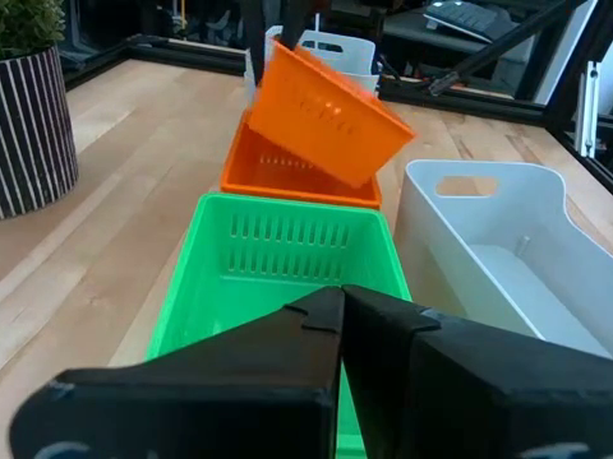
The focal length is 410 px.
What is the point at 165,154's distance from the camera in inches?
17.74

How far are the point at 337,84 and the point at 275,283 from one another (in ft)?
0.509

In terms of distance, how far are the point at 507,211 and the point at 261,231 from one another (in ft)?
0.751

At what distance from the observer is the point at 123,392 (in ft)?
0.113

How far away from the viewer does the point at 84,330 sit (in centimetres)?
25.4

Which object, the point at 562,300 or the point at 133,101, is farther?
the point at 133,101

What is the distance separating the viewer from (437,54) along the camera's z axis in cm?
89.8

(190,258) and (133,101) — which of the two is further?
(133,101)

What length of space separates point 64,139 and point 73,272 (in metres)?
0.122

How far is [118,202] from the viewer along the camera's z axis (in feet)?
1.213

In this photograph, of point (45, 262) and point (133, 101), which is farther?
point (133, 101)

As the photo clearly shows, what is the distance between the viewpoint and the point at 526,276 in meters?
0.359

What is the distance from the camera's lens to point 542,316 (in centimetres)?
32.1

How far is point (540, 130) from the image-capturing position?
0.701 m

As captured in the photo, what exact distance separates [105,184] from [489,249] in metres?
0.366

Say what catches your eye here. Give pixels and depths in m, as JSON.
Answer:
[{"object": "orange basket", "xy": [326, 121], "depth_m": 0.329}]

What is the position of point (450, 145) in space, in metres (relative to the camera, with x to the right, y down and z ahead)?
(0.203, -0.118, 0.584)

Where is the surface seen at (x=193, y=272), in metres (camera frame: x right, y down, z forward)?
(-0.061, 0.023, 0.223)
